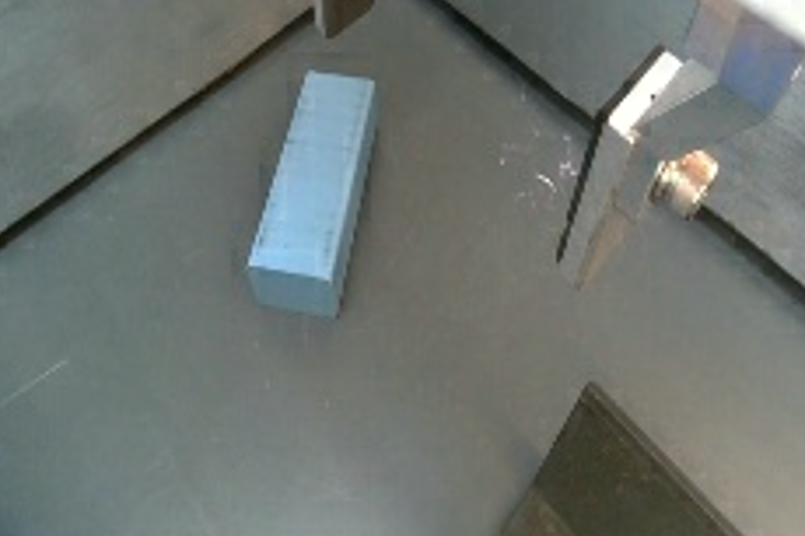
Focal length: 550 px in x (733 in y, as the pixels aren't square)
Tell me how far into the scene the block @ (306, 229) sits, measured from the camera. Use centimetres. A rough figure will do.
Estimated at 26cm.
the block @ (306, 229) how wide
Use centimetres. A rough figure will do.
Roughly 4cm.
